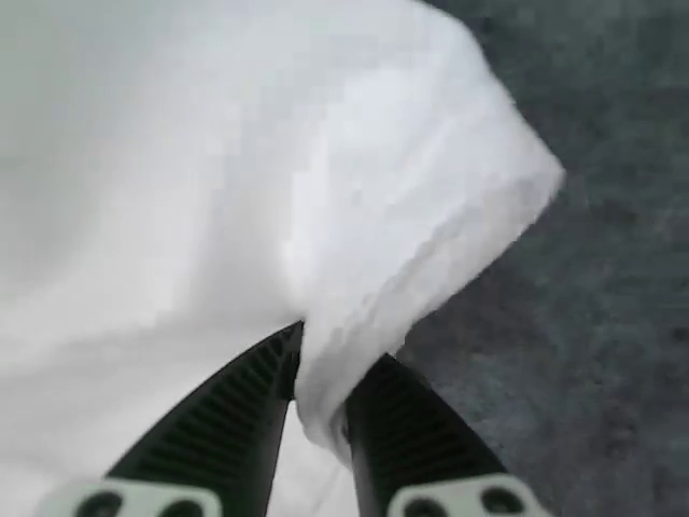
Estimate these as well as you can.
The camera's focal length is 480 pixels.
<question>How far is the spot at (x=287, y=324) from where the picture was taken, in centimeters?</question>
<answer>Depth: 13.6cm.</answer>
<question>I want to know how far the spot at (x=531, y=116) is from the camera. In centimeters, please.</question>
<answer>It's roughly 12.2cm from the lens.</answer>
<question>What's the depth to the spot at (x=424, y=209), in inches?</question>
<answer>Roughly 4.7in.</answer>
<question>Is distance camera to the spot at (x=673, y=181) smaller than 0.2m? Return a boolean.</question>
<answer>True</answer>
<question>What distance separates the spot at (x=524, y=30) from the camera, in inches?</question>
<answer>4.5in, roughly.</answer>
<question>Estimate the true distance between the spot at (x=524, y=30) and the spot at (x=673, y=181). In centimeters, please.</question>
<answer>It's about 5.8cm.</answer>
